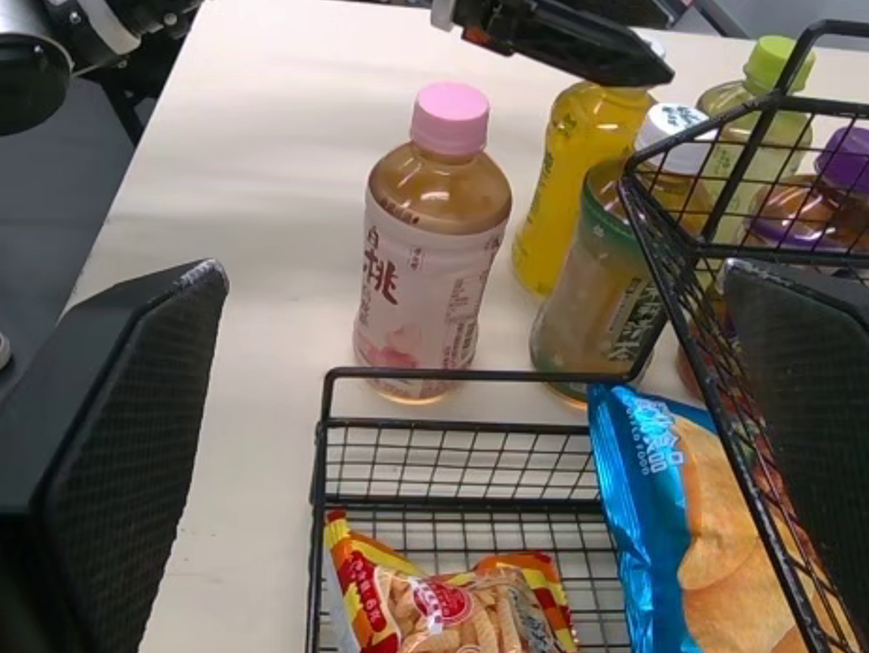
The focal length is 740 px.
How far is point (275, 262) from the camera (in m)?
0.40
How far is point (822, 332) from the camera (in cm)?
7.9
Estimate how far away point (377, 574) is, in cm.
22.7
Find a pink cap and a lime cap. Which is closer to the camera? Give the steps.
Pink cap: at (450, 115), depth ≈ 27.7 cm
Lime cap: at (772, 49), depth ≈ 34.5 cm
Comparison: 27.7 < 34.5
Closer to the camera: pink cap
